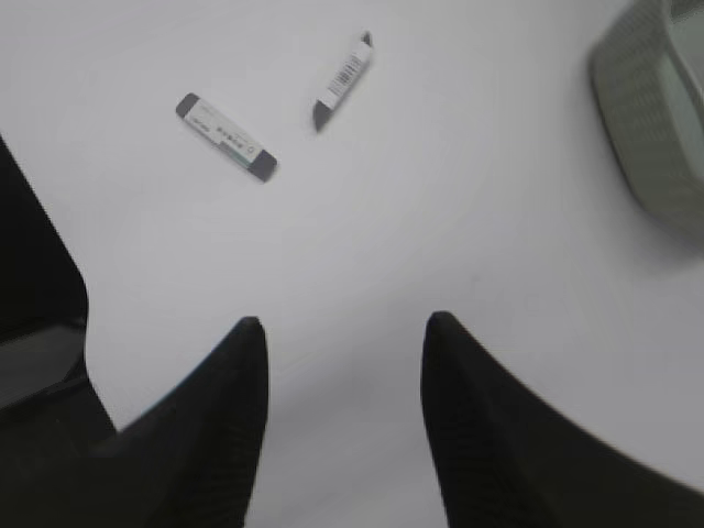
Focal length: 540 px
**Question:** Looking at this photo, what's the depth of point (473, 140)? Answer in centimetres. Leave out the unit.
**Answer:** 34.6

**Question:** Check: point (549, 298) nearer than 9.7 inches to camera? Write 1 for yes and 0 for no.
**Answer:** 0

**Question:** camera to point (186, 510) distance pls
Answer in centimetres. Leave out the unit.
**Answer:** 6.3

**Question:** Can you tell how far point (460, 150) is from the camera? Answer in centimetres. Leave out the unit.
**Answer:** 34.4

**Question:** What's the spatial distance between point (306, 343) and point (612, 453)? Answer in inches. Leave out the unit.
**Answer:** 10.7

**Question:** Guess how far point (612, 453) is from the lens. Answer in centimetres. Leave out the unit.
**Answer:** 7.0

